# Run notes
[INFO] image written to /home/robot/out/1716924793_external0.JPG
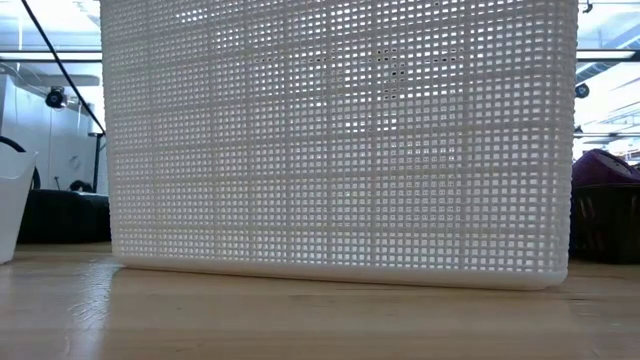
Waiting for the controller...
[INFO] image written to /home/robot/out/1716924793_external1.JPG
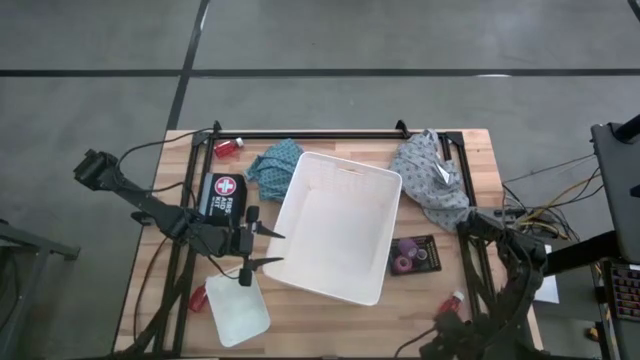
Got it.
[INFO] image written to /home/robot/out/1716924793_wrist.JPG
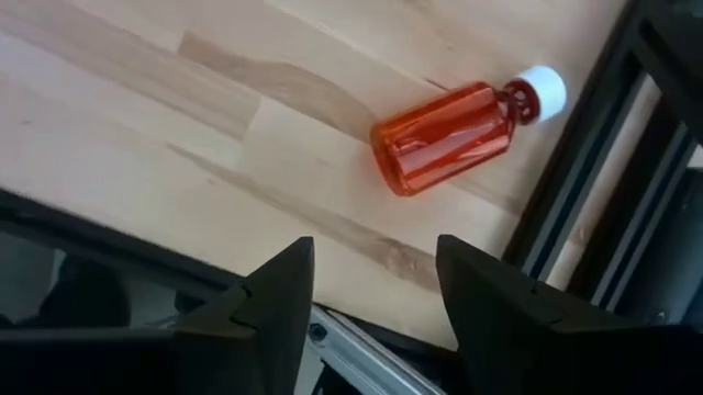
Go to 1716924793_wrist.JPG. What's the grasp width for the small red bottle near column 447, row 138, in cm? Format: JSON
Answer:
{"value_cm": 4.2}
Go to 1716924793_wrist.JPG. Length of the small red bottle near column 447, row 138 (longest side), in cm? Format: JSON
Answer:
{"value_cm": 11.2}
